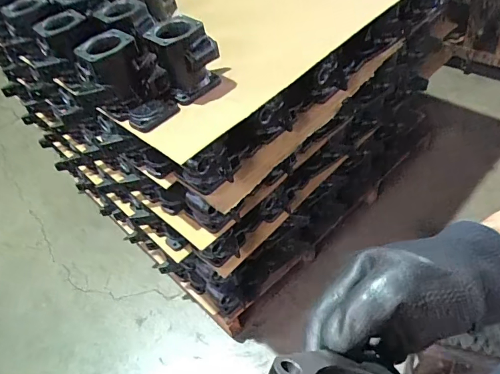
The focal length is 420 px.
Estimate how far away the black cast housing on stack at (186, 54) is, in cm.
85.3
